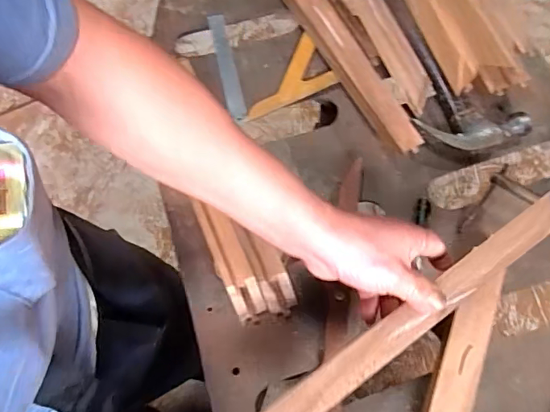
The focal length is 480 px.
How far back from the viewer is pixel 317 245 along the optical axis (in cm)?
36.8

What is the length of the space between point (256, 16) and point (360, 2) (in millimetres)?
138

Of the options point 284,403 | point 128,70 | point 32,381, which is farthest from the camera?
point 284,403

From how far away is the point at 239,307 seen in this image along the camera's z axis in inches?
18.91

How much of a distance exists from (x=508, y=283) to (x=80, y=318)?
0.404 m

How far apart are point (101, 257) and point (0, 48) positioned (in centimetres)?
29.3

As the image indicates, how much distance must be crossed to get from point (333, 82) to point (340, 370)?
342mm

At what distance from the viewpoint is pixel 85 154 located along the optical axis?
59.26 inches

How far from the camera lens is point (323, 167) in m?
0.545

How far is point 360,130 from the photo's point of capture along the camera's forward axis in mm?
559

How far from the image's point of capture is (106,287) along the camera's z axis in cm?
51.6

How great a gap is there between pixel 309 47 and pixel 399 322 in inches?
14.24

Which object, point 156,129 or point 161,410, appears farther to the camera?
point 161,410

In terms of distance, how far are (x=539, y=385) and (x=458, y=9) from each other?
1.375 feet

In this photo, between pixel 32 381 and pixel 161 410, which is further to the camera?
pixel 161 410

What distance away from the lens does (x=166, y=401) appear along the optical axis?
1.225 meters

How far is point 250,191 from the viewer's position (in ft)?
1.189

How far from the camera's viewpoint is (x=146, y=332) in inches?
21.19

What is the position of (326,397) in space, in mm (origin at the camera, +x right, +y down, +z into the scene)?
(41, 152, 385)

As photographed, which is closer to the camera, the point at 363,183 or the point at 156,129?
the point at 156,129

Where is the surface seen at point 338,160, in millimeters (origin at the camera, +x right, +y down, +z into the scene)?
(72, -52, 541)

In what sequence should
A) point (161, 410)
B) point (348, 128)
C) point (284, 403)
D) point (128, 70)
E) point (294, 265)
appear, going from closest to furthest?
point (128, 70), point (284, 403), point (294, 265), point (348, 128), point (161, 410)

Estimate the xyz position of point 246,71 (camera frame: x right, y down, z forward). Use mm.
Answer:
(-34, -170, 609)
